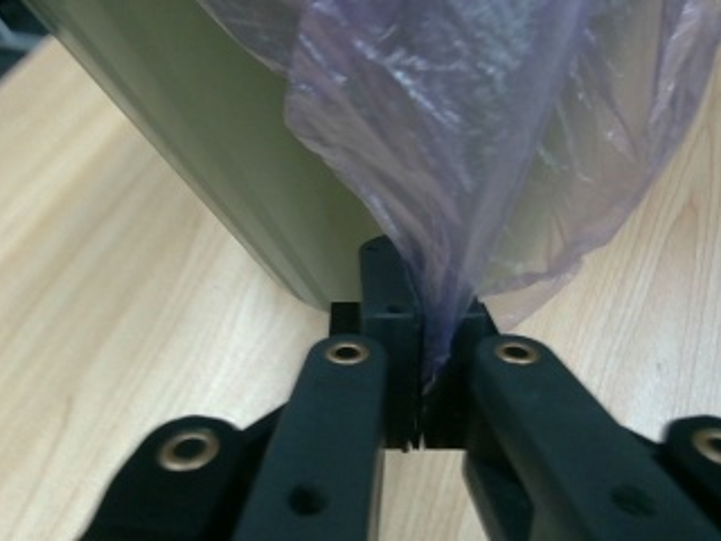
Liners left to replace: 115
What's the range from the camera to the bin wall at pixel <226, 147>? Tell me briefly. Maybe 5.1 in.
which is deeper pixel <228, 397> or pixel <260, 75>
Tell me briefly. Looks like pixel <228, 397>.
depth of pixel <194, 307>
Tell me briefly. Maybe 9.5 in.
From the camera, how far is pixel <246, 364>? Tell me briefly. Close to 8.7 in.
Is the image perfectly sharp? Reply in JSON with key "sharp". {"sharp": false}
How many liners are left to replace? There are 115 liners left to replace.
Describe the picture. A black two-fingered gripper pinches a translucent purple plastic bag beside a pale greenish container on a light wood-grain surface.
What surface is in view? A light wood-grain surface
